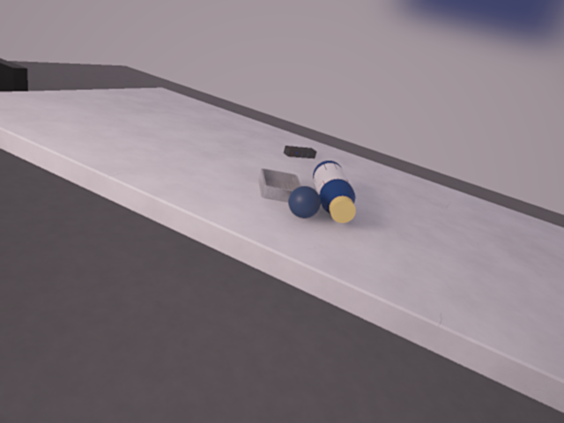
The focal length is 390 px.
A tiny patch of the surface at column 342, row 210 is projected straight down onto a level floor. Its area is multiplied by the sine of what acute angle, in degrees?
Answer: around 0 degrees
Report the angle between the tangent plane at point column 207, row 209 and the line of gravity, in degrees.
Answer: around 90 degrees
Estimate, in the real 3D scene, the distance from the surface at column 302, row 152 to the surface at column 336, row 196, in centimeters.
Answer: around 25.3 centimetres
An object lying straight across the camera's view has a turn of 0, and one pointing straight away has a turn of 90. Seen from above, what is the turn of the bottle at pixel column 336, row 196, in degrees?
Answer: around 88 degrees
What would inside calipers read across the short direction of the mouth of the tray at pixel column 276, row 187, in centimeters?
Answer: around 4.9 centimetres
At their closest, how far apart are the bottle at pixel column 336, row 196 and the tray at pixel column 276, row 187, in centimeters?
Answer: around 2.0 centimetres
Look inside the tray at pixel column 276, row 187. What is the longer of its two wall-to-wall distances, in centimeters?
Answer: around 6.4 centimetres
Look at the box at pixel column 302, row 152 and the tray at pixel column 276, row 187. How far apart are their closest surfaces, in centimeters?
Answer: around 13.8 centimetres
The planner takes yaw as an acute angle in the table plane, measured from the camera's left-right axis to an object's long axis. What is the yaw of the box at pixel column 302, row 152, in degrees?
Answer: around 29 degrees
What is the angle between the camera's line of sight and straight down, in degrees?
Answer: around 66 degrees
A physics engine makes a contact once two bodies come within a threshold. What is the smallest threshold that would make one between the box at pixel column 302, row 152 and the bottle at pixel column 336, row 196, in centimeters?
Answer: around 12.8 centimetres
